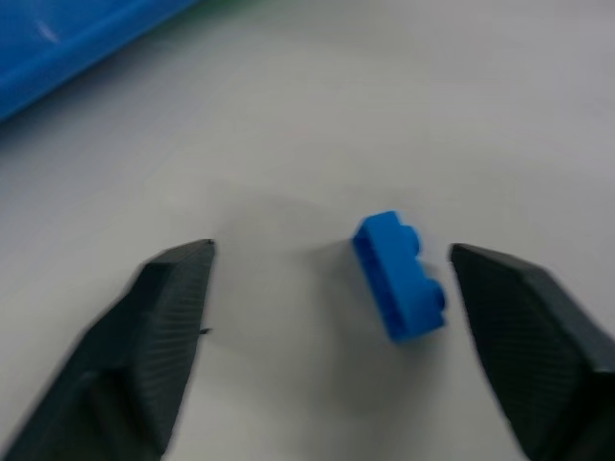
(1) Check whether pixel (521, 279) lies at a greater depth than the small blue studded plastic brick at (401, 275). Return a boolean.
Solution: False
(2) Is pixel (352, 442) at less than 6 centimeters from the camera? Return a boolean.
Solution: False
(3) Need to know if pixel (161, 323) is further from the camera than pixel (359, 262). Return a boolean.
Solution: False
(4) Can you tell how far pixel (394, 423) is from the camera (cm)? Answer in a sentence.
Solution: That's 8.9 centimeters.
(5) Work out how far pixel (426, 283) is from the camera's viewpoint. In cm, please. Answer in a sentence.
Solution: That's 9.3 centimeters.
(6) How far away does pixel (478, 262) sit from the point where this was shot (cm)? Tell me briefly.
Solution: Depth: 8.8 centimeters.
